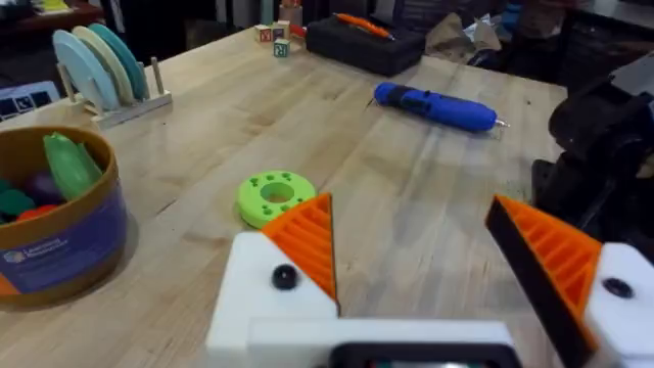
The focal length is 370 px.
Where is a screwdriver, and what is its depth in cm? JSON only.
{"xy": [437, 106], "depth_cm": 61.7}
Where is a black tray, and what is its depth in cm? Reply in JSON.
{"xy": [363, 41], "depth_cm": 76.7}
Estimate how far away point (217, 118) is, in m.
0.582
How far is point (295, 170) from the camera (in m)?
0.491
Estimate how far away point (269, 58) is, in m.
0.808
